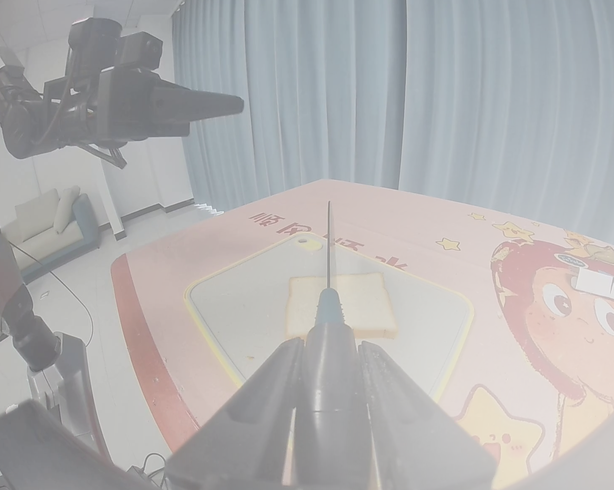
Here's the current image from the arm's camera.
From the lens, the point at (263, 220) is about 408mm away.
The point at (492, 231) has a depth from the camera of 296mm.
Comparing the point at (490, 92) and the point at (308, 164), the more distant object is the point at (308, 164).
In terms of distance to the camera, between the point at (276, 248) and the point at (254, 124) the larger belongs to the point at (254, 124).
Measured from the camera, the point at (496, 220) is 333mm away.
